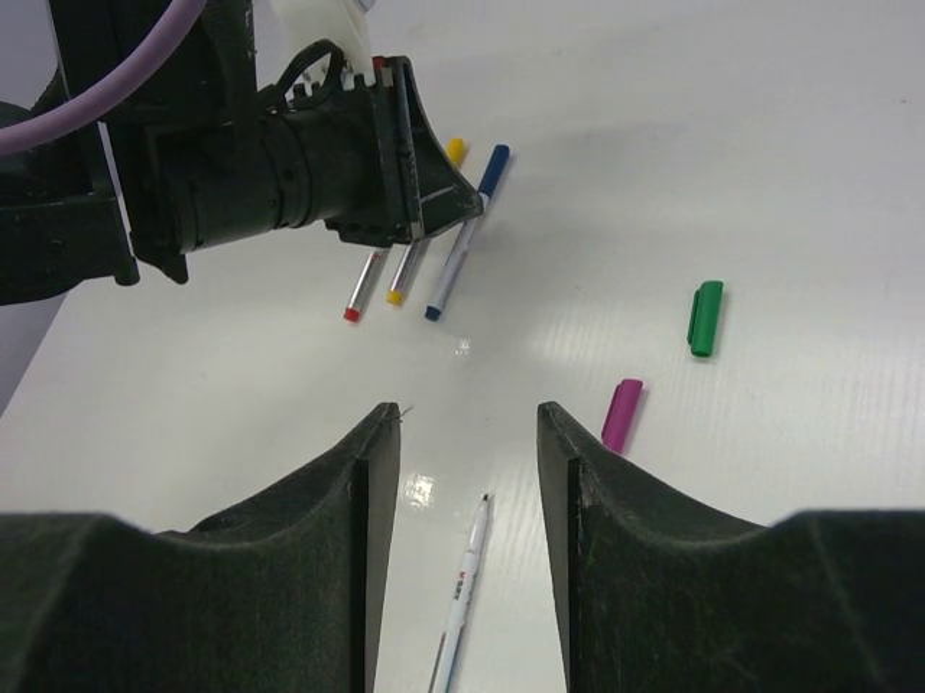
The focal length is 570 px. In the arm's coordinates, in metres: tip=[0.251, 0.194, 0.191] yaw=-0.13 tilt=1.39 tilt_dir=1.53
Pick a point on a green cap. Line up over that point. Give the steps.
Green cap: at (704, 318)
Spot straight below the gripper: (625, 523)
Offset right in the picture ≈ 0.057 m
Offset up in the picture ≈ 0.100 m
Picture right, in the arm's axes = (cos(yaw), sin(yaw)) = (cos(-0.13), sin(-0.13)) = (0.992, -0.130)
Picture up, in the arm's axes = (-sin(yaw), cos(yaw)) = (0.130, 0.992)
Move = offset right × picture right + offset up × picture up = 0.057 × (0.992, -0.130) + 0.100 × (0.130, 0.992) = (0.070, 0.092) m
Goal = tip + move = (0.251, 0.194) + (0.070, 0.092) = (0.321, 0.286) m
Length of the move = √(0.070² + 0.092²) = 0.116 m
Lined up before the move (within 0.02 m)? 0.116 ≥ 0.02, so no
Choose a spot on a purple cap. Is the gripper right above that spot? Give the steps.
Purple cap: at (622, 415)
Spot straight below the gripper: (625, 523)
Offset right in the picture ≈ 0.007 m
Offset up in the picture ≈ 0.054 m
Picture right, in the arm's axes = (cos(yaw), sin(yaw)) = (cos(-0.13), sin(-0.13)) = (0.992, -0.130)
Picture up, in the arm's axes = (-sin(yaw), cos(yaw)) = (0.130, 0.992)
Move = offset right × picture right + offset up × picture up = 0.007 × (0.992, -0.130) + 0.054 × (0.130, 0.992) = (0.014, 0.053) m
Goal = tip + move = (0.251, 0.194) + (0.014, 0.053) = (0.265, 0.247) m
Length of the move = √(0.014² + 0.053²) = 0.055 m
Lined up (within 0.02 m)? 0.055 ≥ 0.02, so no
